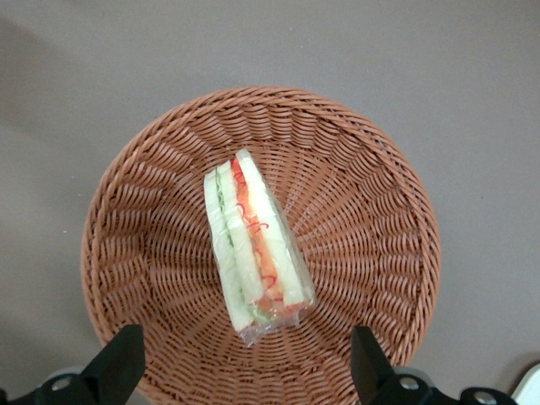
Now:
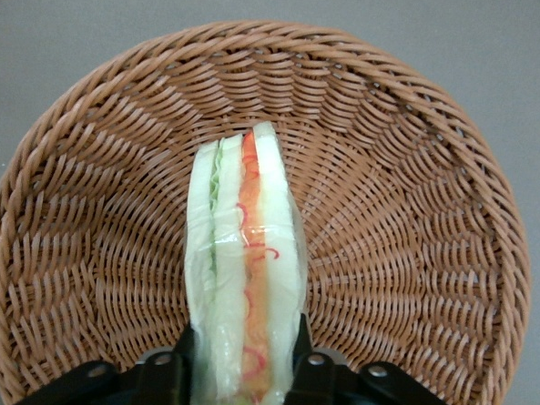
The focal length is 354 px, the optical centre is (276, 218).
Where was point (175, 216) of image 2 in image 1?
[200, 217]
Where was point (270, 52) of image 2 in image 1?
[252, 105]
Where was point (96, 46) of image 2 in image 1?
[134, 107]
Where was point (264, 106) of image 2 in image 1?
[253, 137]
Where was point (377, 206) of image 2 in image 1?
[337, 196]
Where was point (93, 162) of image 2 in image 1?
[143, 186]
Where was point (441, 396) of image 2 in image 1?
[394, 322]
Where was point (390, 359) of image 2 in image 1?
[360, 304]
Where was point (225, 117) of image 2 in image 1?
[227, 147]
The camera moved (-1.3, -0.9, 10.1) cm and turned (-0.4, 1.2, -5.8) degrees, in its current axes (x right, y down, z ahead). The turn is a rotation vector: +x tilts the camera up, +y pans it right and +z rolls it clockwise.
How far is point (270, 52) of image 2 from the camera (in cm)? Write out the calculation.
In image 1: (252, 105)
Lens distortion: small
Without the rotation = (252, 105) rotated by (0.4, -1.2, 5.8) degrees = (256, 100)
Shift in y = 100 − 52 = 48 px
Pixels from centre = 100 − 218 = -118 px
Depth = (focal length × move down − pixels from centre × move ahead) ÷ shift = (354 × (-0.9) − (-118) × 10.1) ÷ 48 = (-318.6 − (-1191.8)) ÷ 48 = 873.2 ÷ 48 = 18.2 cm
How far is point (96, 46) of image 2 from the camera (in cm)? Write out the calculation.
In image 1: (134, 107)
Lens distortion: small
Without the rotation = (134, 107) rotated by (0.4, -1.2, 5.8) degrees = (137, 89)
Shift in y = 89 − 46 = 43 px
Pixels from centre = 89 − 218 = -129 px
Depth = (focal length × move down − pixels from centre × move ahead) ÷ shift = (354 × (-0.9) − (-129) × 10.1) ÷ 43 = (-318.6 − (-1302.9)) ÷ 43 = 984.3 ÷ 43 = 22.9 cm
